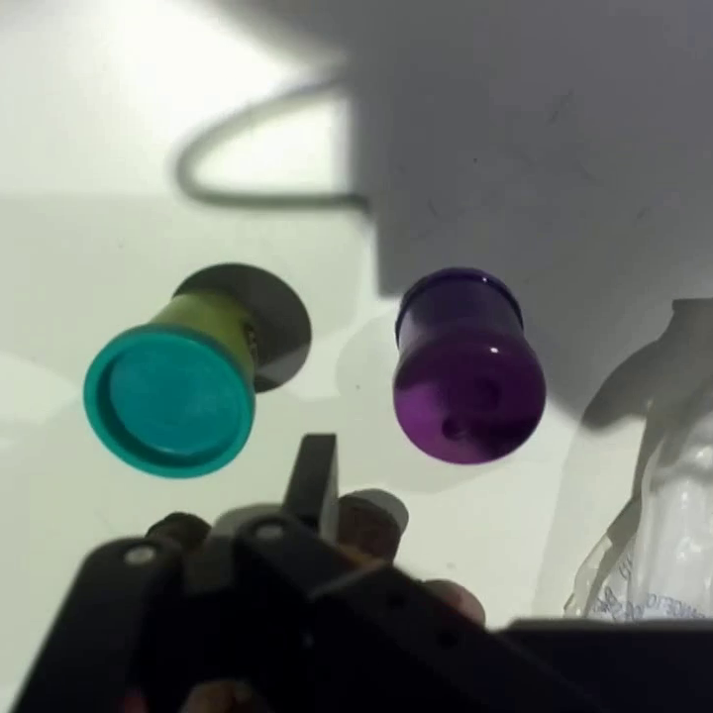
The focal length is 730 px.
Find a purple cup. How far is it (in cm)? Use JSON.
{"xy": [467, 387], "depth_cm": 21.0}
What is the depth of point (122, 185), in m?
0.244
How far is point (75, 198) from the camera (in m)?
0.246
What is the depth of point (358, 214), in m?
0.247
